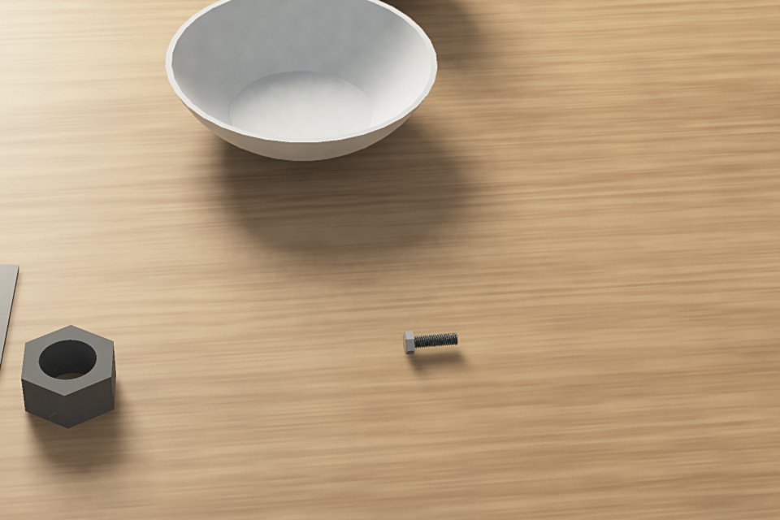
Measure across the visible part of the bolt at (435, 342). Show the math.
Physical size ~ 2.6 cm
Edges: (403, 342), (457, 342)
Apparent size = 457 - 403 = 54 px
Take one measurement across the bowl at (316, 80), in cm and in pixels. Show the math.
Physical size ~ 13.4 cm
Edges: (169, 80), (434, 80)
Apparent size = 434 - 169 = 265 px
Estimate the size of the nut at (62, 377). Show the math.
Physical size ~ 4.0 cm
Edges: (21, 377), (115, 377)
Apparent size = 115 - 21 = 94 px
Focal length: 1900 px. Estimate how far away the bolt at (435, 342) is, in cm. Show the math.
Distance = focal length * physical size / apparent size = 1900 * 2.6 / 54 = 91.5 cm
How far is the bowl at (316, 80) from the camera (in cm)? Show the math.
Distance = focal length * physical size / apparent size = 1900 * 13.4 / 265 = 96.1 cm
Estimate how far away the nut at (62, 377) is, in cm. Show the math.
Distance = focal length * physical size / apparent size = 1900 * 4.0 / 94 = 80.9 cm
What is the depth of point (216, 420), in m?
0.828
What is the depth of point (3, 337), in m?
0.859
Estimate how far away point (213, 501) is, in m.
0.792
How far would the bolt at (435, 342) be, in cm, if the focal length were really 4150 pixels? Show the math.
Distance = focal length * physical size / apparent size = 4150 * 2.6 / 54 = 199.8 cm
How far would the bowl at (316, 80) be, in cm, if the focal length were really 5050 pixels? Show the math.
Distance = focal length * physical size / apparent size = 5050 * 13.4 / 265 = 255.4 cm
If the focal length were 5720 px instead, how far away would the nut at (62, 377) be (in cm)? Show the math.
Distance = focal length * physical size / apparent size = 5720 * 4.0 / 94 = 243.4 cm
